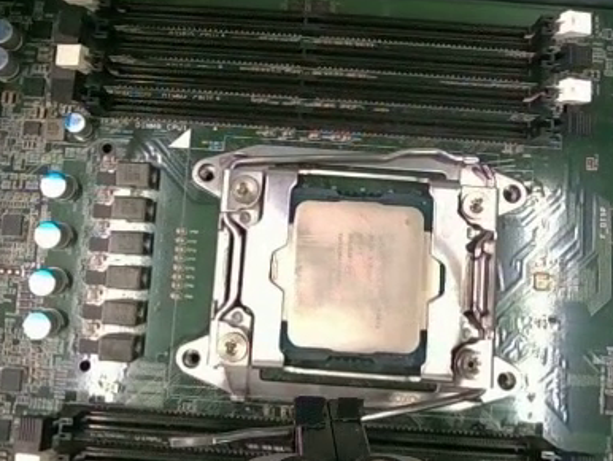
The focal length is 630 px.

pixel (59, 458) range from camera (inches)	7.0
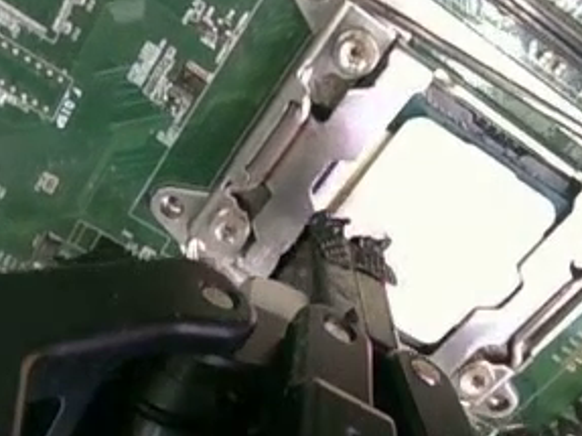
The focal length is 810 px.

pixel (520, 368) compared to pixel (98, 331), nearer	pixel (98, 331)
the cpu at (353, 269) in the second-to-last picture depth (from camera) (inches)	7.3
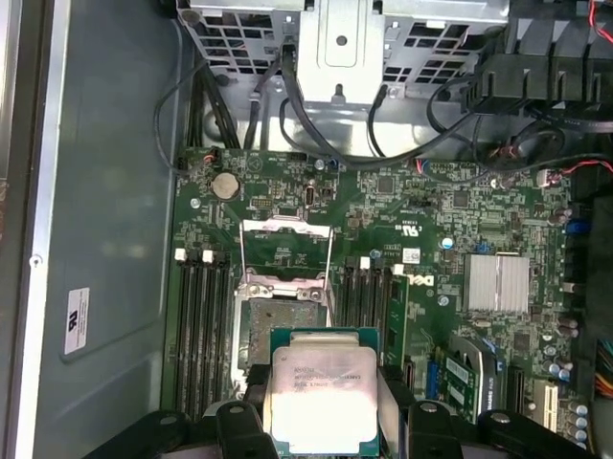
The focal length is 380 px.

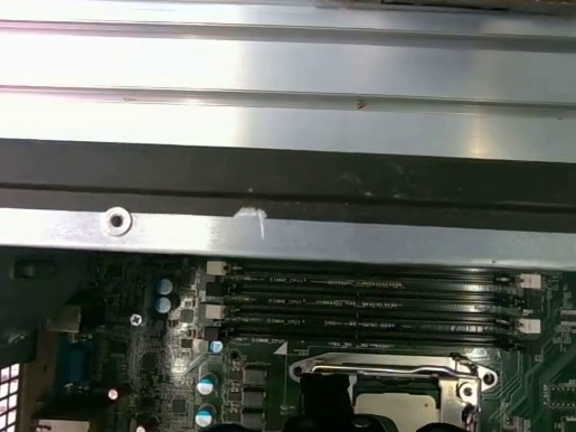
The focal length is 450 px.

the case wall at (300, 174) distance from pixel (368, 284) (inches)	6.1
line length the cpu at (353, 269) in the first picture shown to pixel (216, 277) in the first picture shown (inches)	1.6
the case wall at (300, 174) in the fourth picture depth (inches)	3.0
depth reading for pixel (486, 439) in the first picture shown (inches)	7.5
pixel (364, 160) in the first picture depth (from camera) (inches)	7.6
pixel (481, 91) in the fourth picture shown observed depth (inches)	10.0
